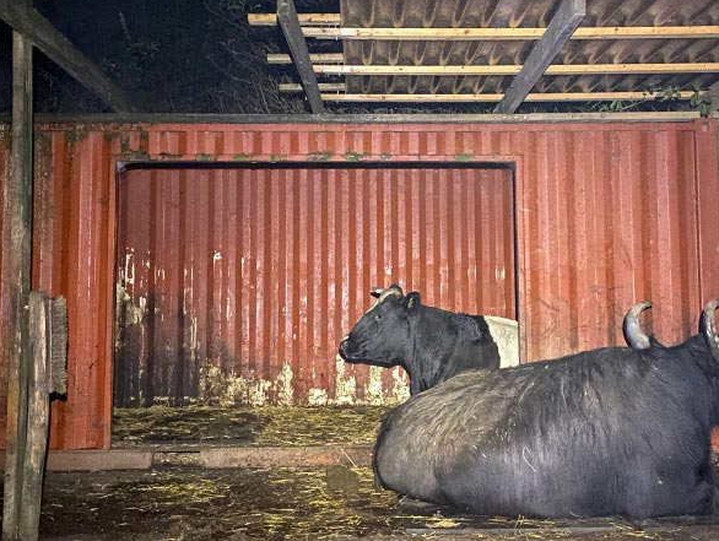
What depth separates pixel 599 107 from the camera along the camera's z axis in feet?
28.7

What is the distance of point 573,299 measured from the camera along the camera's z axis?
23.9 ft

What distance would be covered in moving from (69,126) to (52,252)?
4.33 ft

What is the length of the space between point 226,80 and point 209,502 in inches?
517

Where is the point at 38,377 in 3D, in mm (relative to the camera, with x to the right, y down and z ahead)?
(-2219, 742, 4890)

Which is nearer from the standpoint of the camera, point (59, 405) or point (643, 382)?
point (643, 382)

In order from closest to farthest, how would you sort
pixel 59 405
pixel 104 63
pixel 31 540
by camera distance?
pixel 31 540
pixel 59 405
pixel 104 63

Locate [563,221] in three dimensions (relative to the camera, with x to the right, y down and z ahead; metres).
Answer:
(2.20, -0.53, 7.36)

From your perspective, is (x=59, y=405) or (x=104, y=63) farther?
(x=104, y=63)

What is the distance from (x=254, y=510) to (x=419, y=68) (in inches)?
167

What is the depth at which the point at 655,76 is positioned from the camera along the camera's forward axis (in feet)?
22.8

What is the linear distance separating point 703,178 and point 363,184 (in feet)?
15.9

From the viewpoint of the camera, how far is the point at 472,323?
8.17 meters

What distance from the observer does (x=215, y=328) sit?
34.3 ft

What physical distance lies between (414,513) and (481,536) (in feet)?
2.36

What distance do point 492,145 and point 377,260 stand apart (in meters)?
3.45

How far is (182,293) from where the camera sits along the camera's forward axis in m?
10.5

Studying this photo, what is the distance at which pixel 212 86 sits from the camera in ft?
56.5

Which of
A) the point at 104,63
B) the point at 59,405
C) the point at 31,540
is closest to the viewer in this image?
the point at 31,540

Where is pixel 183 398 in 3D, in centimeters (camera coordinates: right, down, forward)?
(-262, 191, 1043)

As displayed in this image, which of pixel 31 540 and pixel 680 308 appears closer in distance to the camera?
pixel 31 540

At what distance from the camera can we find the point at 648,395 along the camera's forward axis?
210 inches

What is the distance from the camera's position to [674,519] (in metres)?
5.05
